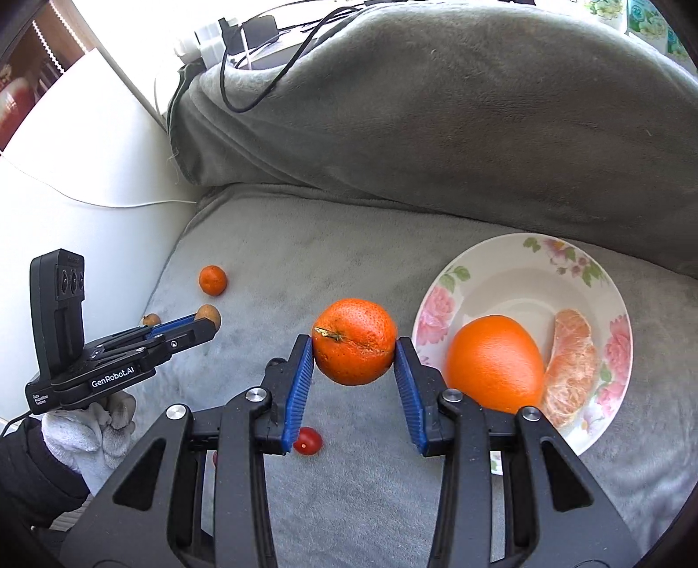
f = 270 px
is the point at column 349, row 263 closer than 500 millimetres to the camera yes
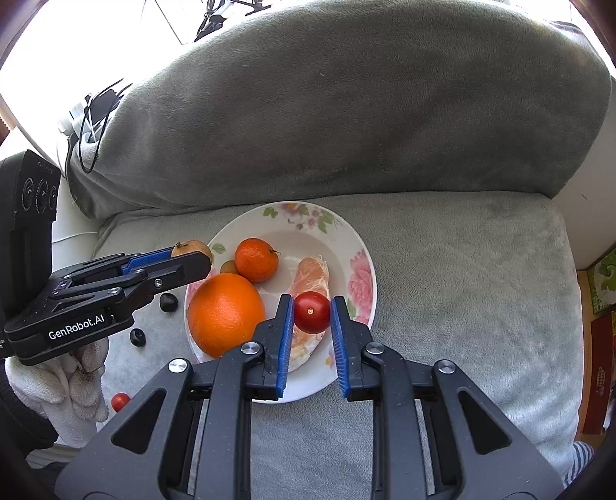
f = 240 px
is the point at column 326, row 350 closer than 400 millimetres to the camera yes
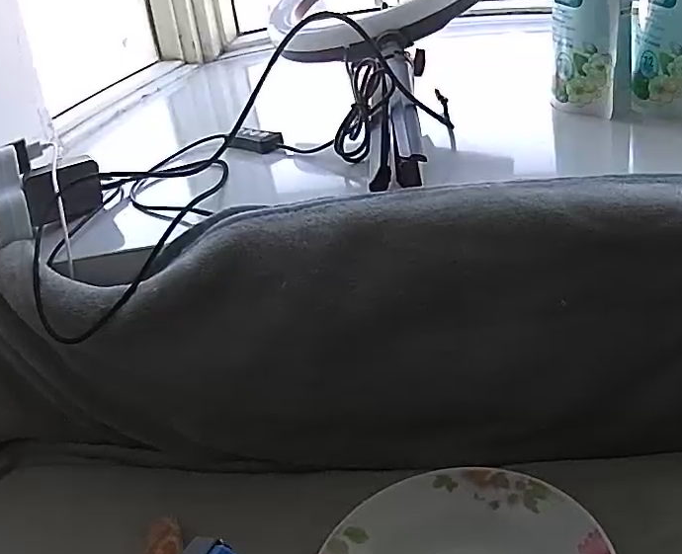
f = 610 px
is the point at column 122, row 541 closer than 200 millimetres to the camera no
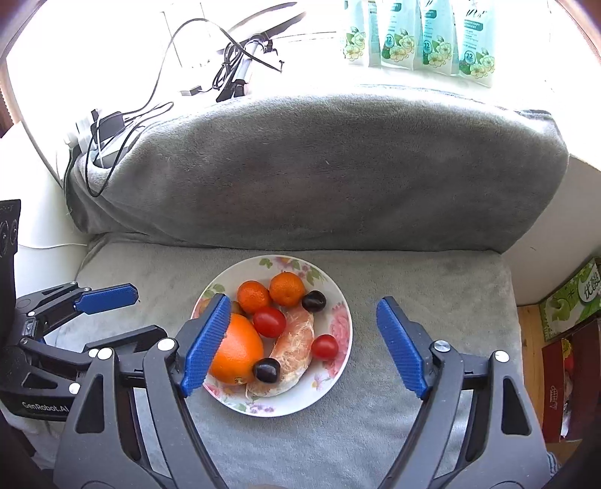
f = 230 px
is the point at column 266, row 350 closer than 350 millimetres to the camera yes
